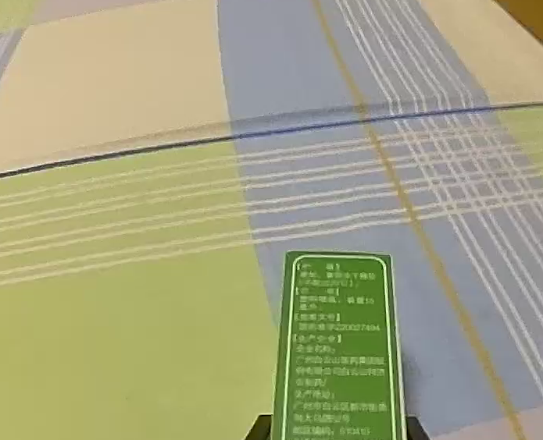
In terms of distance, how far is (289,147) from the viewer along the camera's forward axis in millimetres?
286

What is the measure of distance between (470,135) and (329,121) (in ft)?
0.24

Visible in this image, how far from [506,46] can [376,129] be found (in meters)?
0.14

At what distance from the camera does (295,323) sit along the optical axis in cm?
13.8

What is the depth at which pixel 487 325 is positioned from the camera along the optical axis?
0.21 m

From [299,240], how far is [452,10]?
0.828 ft

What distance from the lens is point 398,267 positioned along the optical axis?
0.23 m

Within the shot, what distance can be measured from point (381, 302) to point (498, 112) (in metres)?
0.21

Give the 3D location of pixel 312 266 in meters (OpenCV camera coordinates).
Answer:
(0.011, 0.012, 0.151)

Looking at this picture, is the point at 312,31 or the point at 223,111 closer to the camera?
the point at 223,111

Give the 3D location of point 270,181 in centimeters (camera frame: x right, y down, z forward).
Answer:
(-0.1, -1.8, 27.0)

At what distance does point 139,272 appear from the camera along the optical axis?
0.771 ft

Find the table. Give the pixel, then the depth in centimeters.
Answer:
(73, 179), 27.8 centimeters

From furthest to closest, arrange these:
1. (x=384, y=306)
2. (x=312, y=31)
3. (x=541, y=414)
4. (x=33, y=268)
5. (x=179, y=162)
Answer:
(x=312, y=31) → (x=179, y=162) → (x=33, y=268) → (x=541, y=414) → (x=384, y=306)

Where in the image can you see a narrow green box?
[342,384]

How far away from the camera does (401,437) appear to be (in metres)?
0.11

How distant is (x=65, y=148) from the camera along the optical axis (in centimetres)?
29.5

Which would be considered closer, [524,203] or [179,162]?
[524,203]

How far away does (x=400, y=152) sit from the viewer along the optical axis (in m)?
0.28
